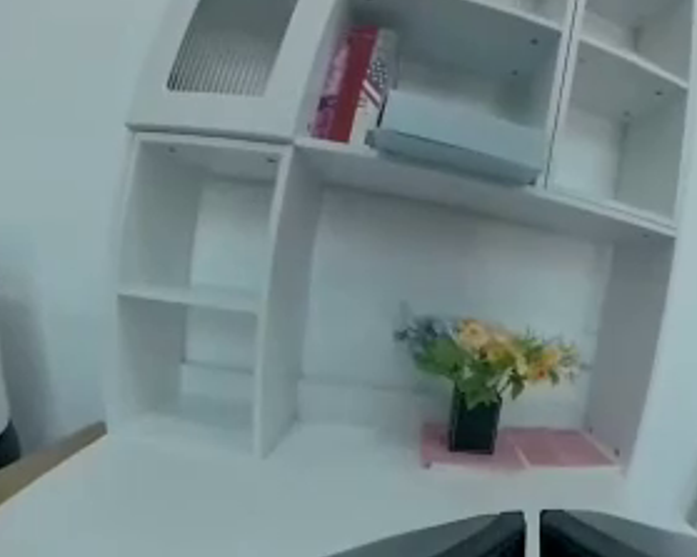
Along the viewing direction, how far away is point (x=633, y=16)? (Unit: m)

0.701 m

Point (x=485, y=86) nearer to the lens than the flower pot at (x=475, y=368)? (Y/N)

N

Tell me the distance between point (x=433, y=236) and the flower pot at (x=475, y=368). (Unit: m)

0.339 m

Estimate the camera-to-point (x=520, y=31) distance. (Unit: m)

0.606 m

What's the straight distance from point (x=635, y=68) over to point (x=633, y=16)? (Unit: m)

0.354 m

